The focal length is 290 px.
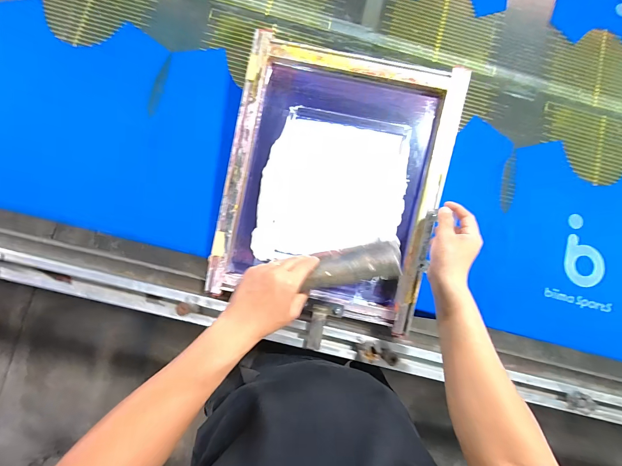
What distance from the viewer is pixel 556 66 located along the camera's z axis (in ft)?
2.177

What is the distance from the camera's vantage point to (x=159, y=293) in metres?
0.557

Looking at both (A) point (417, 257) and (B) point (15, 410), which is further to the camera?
(B) point (15, 410)

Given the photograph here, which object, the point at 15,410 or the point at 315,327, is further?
the point at 15,410

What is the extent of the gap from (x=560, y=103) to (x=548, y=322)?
29.95 inches

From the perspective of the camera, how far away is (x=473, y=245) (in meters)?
0.438

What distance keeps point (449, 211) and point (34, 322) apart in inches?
64.79

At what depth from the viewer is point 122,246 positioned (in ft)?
4.417

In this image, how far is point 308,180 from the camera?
0.573 m

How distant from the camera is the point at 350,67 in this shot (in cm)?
52.5

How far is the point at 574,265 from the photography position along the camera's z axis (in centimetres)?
63.9

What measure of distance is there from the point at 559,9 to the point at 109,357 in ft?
6.196

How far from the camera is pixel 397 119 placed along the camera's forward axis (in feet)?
1.826

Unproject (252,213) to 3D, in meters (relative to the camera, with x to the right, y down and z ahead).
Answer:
(-0.115, -0.038, 0.568)

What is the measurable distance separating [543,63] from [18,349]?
2066 mm

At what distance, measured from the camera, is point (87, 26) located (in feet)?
2.061

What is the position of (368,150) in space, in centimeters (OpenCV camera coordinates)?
(11.2, -15.9, 55.7)

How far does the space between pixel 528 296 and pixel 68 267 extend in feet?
4.555

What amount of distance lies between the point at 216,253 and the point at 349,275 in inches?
11.72

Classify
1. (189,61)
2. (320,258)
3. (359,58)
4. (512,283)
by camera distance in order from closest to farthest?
(320,258) < (359,58) < (189,61) < (512,283)

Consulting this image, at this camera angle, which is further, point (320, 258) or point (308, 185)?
point (308, 185)

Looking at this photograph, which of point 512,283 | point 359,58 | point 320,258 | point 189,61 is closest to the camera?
point 320,258

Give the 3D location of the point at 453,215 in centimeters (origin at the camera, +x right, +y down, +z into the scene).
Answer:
(24.6, -3.1, 49.7)
